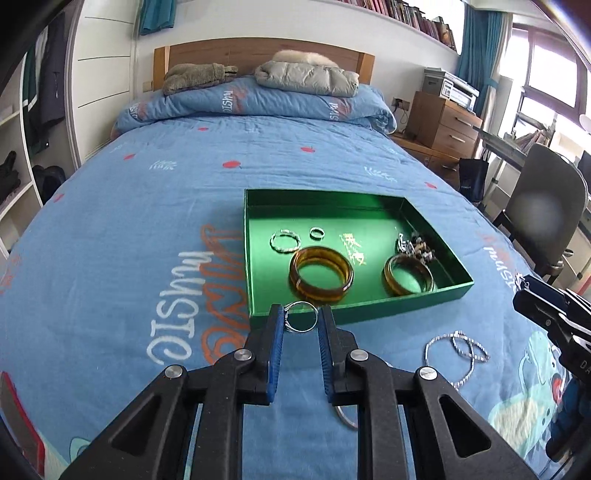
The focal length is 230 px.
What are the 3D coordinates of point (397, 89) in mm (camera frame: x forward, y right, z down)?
(1367, 780, -1302)

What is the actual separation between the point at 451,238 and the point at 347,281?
29.1 cm

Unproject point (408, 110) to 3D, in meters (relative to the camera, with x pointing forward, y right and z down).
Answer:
(1.491, 0.910, -1.185)

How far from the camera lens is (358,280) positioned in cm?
27.2

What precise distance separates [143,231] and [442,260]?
0.469 m

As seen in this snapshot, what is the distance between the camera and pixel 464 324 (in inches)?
9.35

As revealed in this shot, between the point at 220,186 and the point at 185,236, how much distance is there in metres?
0.152

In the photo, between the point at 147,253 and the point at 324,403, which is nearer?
the point at 324,403

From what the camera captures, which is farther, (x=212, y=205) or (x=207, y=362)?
(x=212, y=205)

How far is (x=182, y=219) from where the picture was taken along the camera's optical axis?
316 mm

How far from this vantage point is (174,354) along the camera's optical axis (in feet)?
0.571

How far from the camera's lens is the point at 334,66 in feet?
3.247

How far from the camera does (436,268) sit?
31.2cm

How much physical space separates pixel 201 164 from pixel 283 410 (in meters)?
0.514

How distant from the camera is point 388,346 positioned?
20.9cm

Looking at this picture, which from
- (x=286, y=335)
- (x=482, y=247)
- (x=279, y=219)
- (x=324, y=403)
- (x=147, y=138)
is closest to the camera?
(x=324, y=403)

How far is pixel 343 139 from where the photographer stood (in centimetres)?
78.6

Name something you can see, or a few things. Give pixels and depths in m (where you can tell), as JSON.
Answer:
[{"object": "bedspread", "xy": [148, 229], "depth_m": 0.292}, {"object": "tray", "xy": [251, 259]}, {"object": "silver ring", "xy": [317, 233]}]
